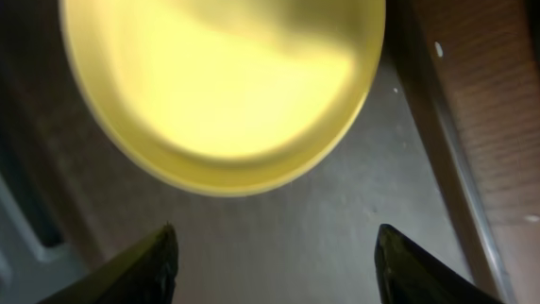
Operator: What horizontal-and-vertical displacement aligns the gripper with the yellow plate located at 224,57? Report lengths in centimeters. Use a full sentence.
Robot: Lining up the fingers on the yellow plate located at 224,57 means moving them 2.9 cm to the left and 4.1 cm up.
Operator: What distance is the yellow plate located at 224,57 from the camera at? Report lengths in centimeters. Use a full sentence.
Robot: Seen from the camera, the yellow plate located at 224,57 lies at a depth of 17.7 cm.
